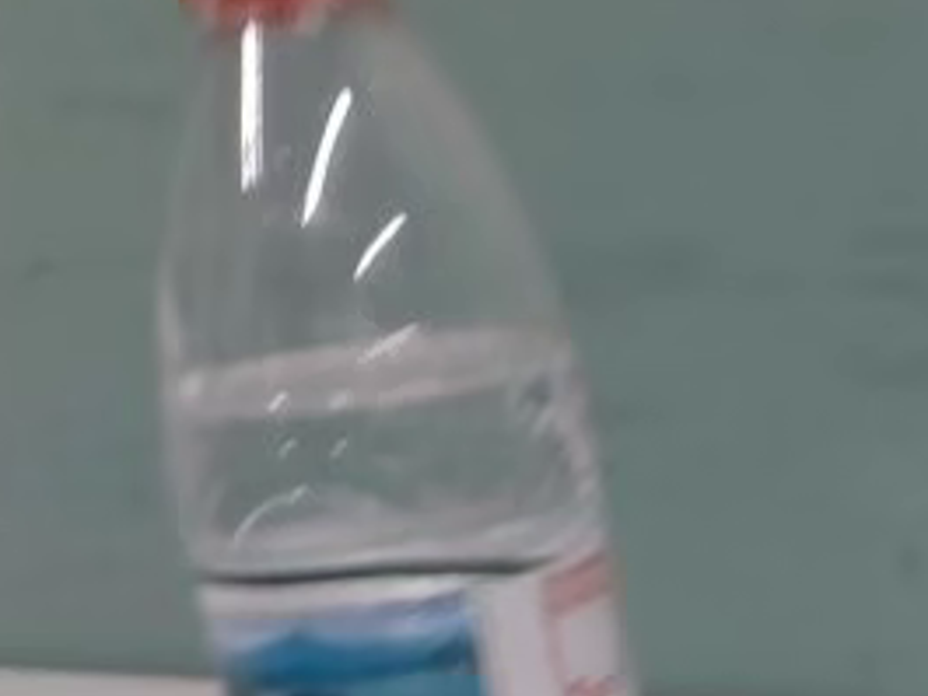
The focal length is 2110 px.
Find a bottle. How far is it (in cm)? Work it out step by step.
Position in the image: (383, 459)
Edge pixels: (208, 623), (605, 551)
Size in pixels = √((605 - 208)² + (623 - 551)²) = 403 px
Physical size ≈ 5.9 cm
Depth = focal length × physical size / size in pixels = 2110 × 5.9 / 403 = 30.9 cm
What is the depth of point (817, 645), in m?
0.63
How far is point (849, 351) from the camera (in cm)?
59.4
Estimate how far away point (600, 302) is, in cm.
63.7
